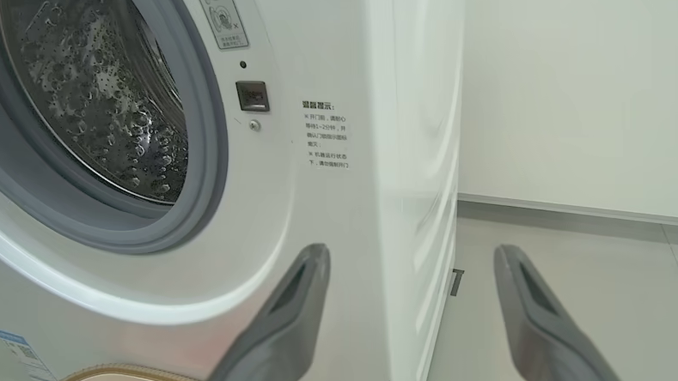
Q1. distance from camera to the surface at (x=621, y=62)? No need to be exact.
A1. 0.74m or so.

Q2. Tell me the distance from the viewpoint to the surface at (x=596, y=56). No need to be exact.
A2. The surface at (x=596, y=56) sits about 0.76m away.

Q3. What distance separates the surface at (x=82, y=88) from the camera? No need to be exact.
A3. 0.65m.

